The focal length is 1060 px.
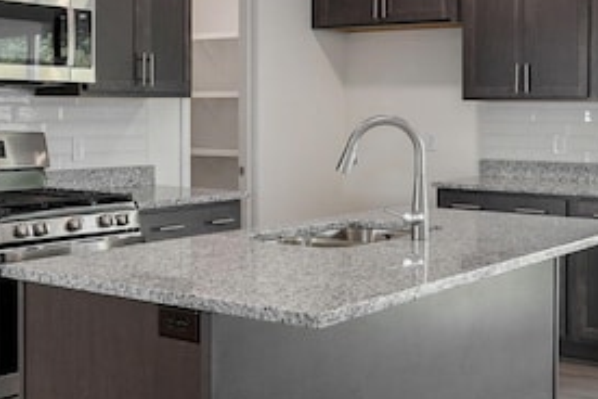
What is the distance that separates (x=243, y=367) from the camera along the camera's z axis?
2339 millimetres

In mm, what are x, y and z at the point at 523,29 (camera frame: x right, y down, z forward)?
(1206, -920, 5824)

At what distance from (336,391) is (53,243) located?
1628mm

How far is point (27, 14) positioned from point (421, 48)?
2978mm

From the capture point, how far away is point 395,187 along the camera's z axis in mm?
6682

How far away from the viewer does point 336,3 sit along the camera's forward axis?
20.9 feet

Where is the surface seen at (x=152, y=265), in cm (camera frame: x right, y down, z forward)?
(-36, 16, 259)

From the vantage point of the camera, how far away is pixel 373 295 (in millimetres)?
2264

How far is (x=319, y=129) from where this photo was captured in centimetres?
664

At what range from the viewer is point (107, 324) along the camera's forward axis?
2413 millimetres

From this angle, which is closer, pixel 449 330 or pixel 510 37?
pixel 449 330

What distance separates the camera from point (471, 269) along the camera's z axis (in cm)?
268

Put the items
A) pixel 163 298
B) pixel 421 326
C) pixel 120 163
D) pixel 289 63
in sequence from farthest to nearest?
pixel 289 63 → pixel 120 163 → pixel 421 326 → pixel 163 298

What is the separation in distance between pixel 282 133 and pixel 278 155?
139 millimetres

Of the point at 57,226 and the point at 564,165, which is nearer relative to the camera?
the point at 57,226

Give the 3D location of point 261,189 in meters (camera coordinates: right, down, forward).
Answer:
(-0.22, -0.06, 6.12)

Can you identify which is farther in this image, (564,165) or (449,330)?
(564,165)

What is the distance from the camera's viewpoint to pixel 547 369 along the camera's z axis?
3940mm

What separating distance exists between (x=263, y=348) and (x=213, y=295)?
0.93 ft

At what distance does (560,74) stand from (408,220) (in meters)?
2.68

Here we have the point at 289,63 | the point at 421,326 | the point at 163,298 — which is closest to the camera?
the point at 163,298

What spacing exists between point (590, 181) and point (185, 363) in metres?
4.10

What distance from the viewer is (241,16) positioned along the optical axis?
240 inches
